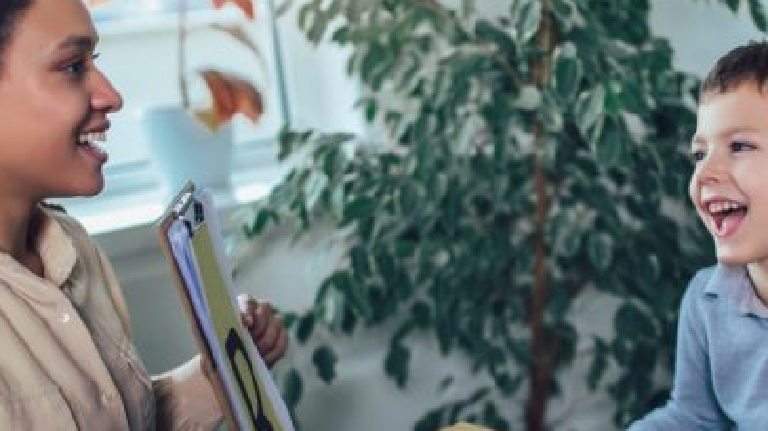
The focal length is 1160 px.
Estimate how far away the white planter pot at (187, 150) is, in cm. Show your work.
Opposite edges: (144, 144), (234, 144)
Real span ≈ 17.6 cm
Apparent span = 234 − 144 = 90 px
Distance from the camera = focal length × real span ÷ apparent span = 1160 × 17.6 ÷ 90 = 226.8 cm
